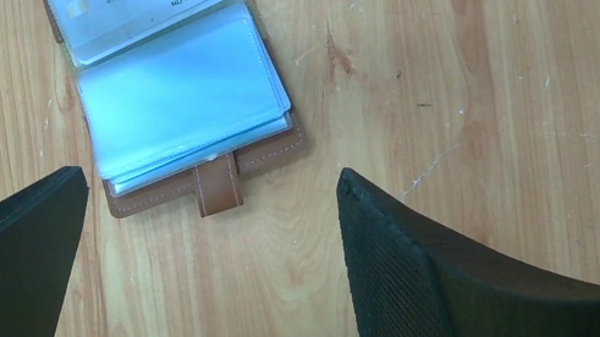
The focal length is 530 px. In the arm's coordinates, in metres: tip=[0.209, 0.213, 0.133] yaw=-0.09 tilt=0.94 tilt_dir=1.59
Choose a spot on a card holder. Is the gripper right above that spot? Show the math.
Card holder: pixel (210, 181)
Going straight down, the gripper lands at: (246, 166)
Gap right in the image: about -0.016 m
Gap up in the image: about -0.007 m
Image right, in the arm's axes = (cos(yaw), sin(yaw)) = (cos(-0.09), sin(-0.09)) = (0.996, -0.090)
Image up, in the arm's axes = (-sin(yaw), cos(yaw)) = (0.090, 0.996)
Move = gap right * image right + gap up * image up = -0.016 * (0.996, -0.090) + (-0.007) * (0.090, 0.996) = (-0.017, -0.006) m
Goal = tip + move = (0.209, 0.213) + (-0.017, -0.006) = (0.192, 0.207) m
Length of the move = sqrt((-0.017)^2 + (-0.006)^2) = 0.018 m
Lined up (within 0.02 m)? 0.018 < 0.02, so yes
